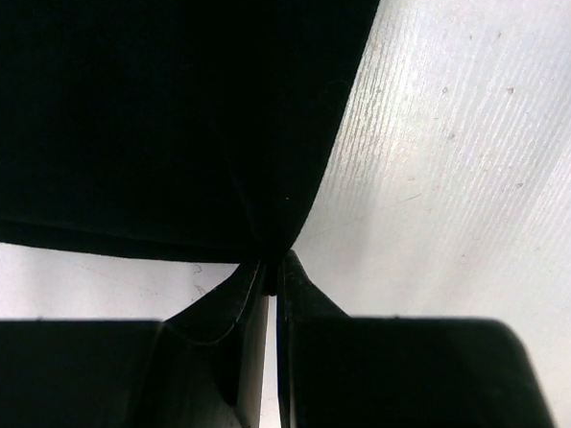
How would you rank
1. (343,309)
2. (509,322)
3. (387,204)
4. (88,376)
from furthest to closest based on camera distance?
(509,322), (387,204), (343,309), (88,376)

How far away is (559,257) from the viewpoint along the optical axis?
170 millimetres

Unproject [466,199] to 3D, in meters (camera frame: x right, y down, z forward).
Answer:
(0.074, -0.006, 0.151)

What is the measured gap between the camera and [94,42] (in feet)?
0.380

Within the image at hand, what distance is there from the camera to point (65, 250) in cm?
14.3

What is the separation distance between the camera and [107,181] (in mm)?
134

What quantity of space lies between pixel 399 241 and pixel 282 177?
58 mm

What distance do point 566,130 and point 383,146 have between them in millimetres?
73

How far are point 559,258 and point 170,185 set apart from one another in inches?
6.87

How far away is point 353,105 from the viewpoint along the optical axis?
0.130 m

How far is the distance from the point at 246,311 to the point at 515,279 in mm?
143

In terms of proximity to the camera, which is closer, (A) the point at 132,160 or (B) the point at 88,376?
(B) the point at 88,376

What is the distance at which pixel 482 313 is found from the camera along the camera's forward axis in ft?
0.590

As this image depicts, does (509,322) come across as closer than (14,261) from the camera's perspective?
No

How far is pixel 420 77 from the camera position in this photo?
128 mm

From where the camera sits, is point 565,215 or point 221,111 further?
point 565,215

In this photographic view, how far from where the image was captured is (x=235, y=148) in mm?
132

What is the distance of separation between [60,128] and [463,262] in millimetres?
168

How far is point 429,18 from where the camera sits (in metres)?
0.120

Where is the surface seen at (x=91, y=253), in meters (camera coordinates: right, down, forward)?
(-0.075, 0.015, 0.145)

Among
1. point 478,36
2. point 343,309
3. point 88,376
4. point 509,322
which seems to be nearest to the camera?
point 88,376

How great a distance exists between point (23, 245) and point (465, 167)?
17.2 centimetres

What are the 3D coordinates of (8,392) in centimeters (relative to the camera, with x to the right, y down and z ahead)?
(-2.3, 1.5, 3.1)
